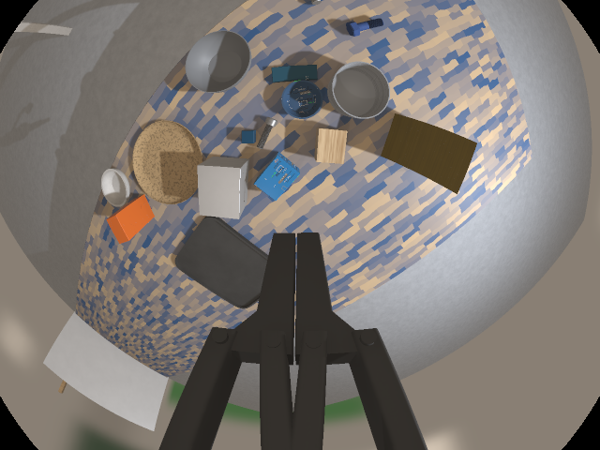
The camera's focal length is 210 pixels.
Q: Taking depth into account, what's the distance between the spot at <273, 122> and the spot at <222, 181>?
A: 4.8 in
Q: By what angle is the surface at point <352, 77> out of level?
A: 0 deg
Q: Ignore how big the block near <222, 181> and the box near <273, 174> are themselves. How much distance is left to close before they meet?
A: 0.6 in
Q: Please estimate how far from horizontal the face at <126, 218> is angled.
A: 90 deg
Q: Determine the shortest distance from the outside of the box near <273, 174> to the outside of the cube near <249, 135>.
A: 1.6 in
